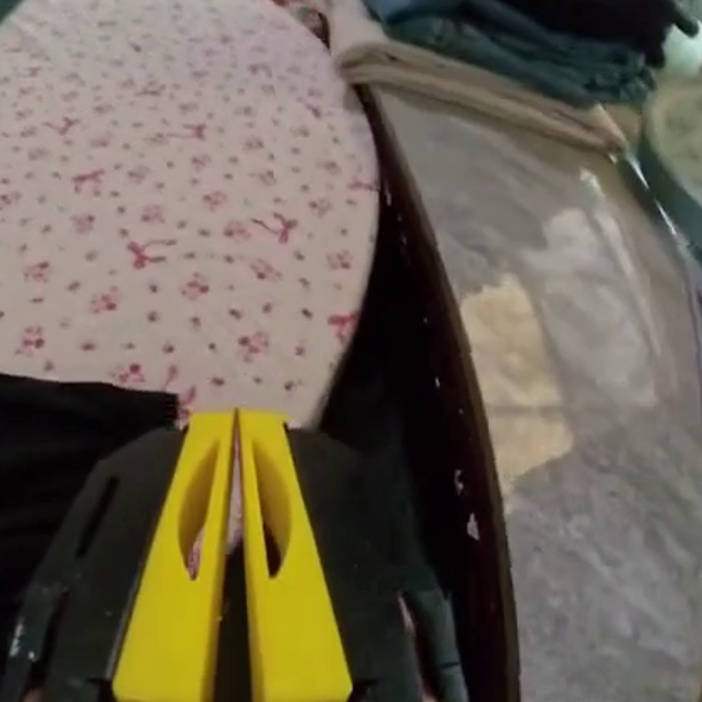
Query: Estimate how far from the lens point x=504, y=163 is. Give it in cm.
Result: 38.8 cm.
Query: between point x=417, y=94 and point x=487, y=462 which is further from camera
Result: Point x=417, y=94.
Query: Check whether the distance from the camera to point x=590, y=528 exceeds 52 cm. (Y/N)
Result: N.
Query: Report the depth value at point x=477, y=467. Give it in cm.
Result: 25.1 cm.
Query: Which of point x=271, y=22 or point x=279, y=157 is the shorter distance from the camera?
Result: Point x=279, y=157.
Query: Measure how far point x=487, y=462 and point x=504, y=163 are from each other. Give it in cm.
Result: 26.6 cm.
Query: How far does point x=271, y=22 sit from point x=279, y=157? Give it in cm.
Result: 29.0 cm.
